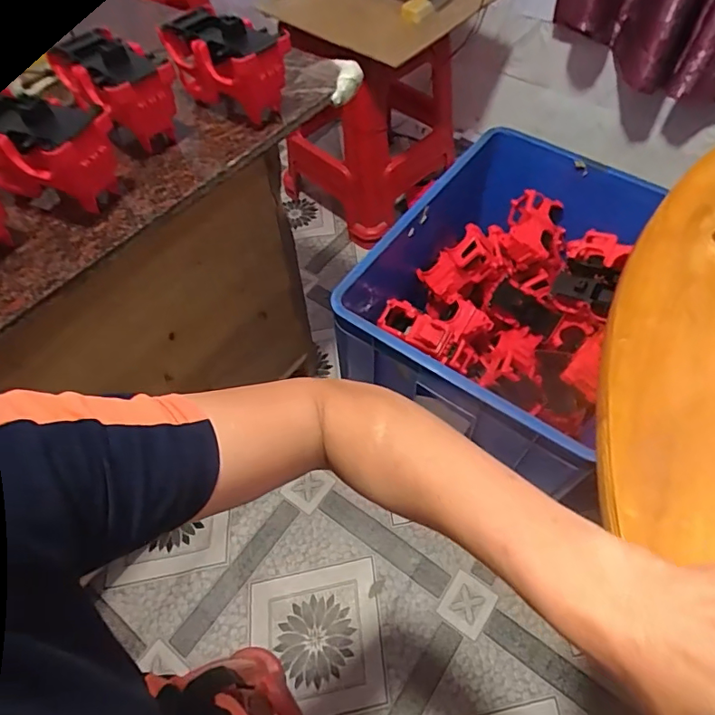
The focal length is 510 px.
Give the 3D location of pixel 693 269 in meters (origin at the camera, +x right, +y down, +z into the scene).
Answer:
(0.243, -0.064, 0.369)

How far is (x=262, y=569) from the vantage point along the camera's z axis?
942 millimetres

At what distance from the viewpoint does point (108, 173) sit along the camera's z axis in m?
0.541

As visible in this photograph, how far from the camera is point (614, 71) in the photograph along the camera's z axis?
118.7 centimetres

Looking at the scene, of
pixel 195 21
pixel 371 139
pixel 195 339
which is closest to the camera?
pixel 195 21

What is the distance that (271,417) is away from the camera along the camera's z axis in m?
0.309

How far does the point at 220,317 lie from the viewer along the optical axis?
0.810m

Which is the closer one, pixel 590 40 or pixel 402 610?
pixel 402 610

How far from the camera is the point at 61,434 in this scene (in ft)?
0.717

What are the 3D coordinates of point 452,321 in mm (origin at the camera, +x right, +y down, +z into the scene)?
(192, -72, 1025)

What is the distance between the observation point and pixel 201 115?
0.660 meters

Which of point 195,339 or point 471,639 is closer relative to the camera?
point 195,339

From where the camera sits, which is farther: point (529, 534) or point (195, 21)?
point (195, 21)

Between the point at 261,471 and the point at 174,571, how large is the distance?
0.795m

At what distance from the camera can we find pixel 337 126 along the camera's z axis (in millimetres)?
1604

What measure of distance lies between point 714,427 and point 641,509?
75mm

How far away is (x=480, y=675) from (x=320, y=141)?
152.7 cm

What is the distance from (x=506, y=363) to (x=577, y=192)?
43.9cm

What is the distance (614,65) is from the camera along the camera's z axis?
1173 millimetres

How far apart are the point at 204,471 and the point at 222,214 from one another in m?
0.469

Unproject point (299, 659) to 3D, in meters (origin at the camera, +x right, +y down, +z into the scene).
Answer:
(-0.099, 0.511, 0.866)

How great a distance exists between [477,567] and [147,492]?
2.660ft

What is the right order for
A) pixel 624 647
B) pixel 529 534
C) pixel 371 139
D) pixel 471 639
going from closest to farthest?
pixel 624 647 < pixel 529 534 < pixel 471 639 < pixel 371 139
